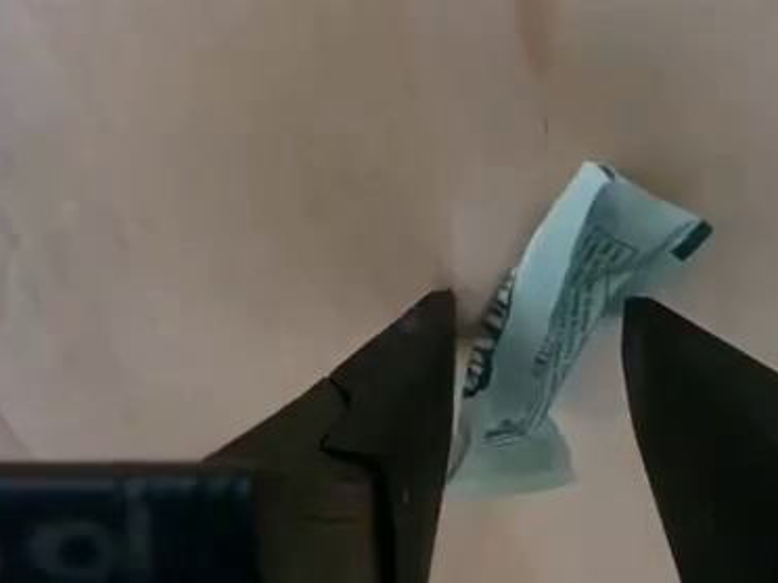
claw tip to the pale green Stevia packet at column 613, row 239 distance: 0.020m.
